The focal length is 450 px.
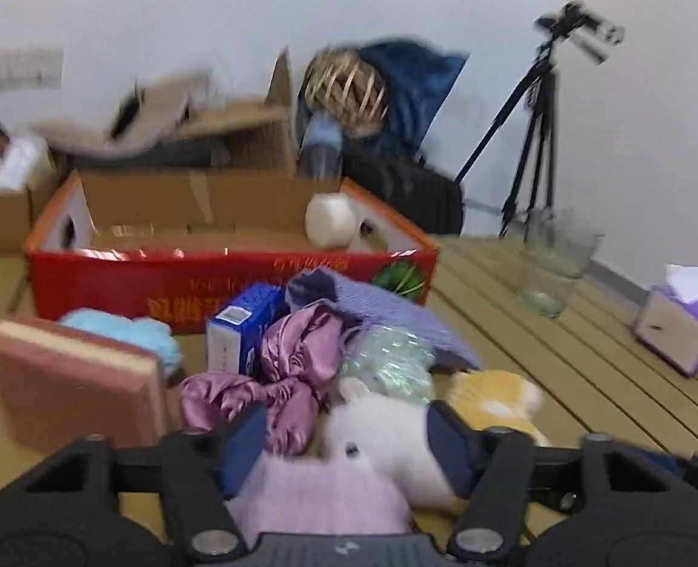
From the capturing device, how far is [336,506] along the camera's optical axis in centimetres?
16.5

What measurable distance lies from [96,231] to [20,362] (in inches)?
13.26

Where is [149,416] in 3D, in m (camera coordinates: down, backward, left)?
(0.058, -0.181, 0.089)

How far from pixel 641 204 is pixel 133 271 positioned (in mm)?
2108

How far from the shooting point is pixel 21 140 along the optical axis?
1.253ft

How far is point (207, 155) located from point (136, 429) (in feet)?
1.44

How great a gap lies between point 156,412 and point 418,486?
127 millimetres

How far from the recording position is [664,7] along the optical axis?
1379mm

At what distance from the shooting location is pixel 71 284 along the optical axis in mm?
270

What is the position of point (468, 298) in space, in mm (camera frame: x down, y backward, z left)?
(16, -474, -128)

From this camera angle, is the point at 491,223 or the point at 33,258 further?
the point at 491,223

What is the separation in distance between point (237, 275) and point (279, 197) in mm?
241

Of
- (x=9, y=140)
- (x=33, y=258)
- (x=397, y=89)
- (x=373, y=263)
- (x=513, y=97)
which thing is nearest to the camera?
(x=33, y=258)

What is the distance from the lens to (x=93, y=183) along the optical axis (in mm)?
440

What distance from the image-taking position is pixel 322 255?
0.34m

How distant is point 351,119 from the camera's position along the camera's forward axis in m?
0.95

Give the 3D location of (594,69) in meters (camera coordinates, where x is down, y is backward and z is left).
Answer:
(-1.104, -1.879, -1.252)

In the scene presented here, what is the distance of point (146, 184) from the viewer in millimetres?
467

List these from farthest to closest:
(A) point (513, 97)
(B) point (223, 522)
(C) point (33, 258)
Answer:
(A) point (513, 97), (C) point (33, 258), (B) point (223, 522)

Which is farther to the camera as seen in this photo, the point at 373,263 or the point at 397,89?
the point at 397,89

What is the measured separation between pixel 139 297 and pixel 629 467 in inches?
11.98

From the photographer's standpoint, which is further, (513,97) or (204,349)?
(513,97)

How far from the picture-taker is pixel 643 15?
1.53 metres
